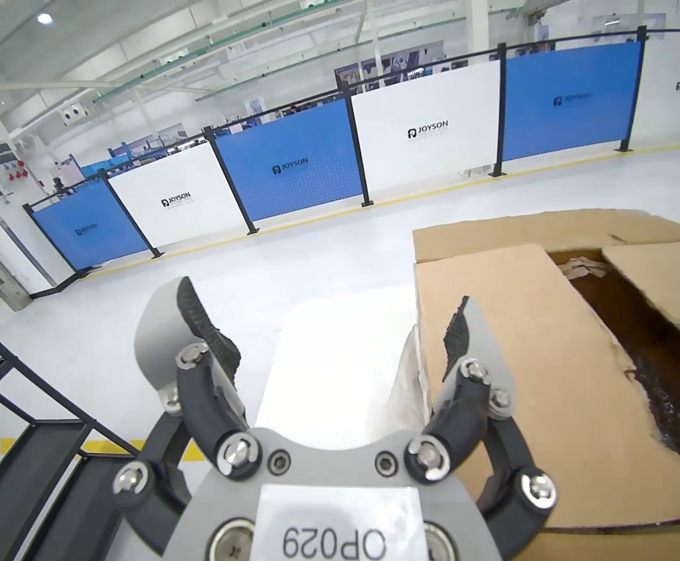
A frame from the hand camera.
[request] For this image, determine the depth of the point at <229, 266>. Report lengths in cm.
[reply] 250.8cm
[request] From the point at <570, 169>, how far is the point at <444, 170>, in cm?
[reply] 127.8cm
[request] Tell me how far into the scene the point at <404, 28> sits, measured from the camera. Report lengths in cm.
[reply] 583.1cm
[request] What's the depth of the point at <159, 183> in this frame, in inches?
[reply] 113.1in
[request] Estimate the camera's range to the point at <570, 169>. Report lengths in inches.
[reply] 98.4in
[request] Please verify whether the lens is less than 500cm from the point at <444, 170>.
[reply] Yes
